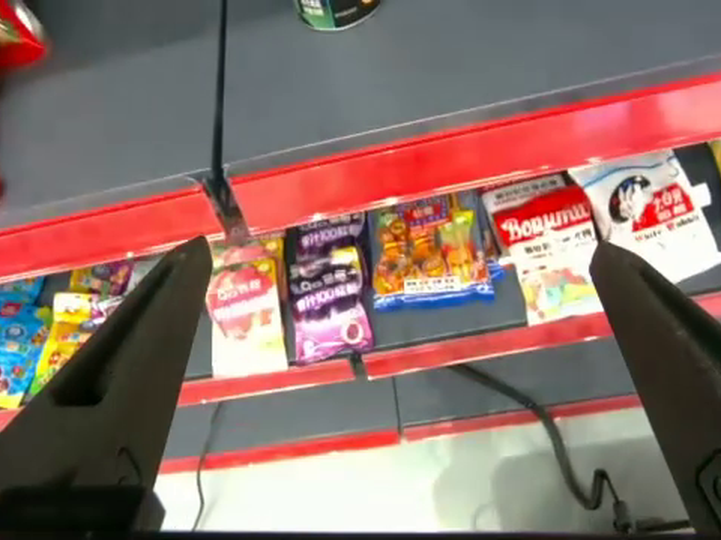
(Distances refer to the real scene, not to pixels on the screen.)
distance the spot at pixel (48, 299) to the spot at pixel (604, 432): 106.8 cm
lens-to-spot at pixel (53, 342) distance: 74.3 cm
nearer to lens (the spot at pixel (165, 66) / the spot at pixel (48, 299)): The spot at pixel (165, 66)
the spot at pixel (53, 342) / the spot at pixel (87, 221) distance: 52.8 cm
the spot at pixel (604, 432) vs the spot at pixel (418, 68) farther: The spot at pixel (604, 432)
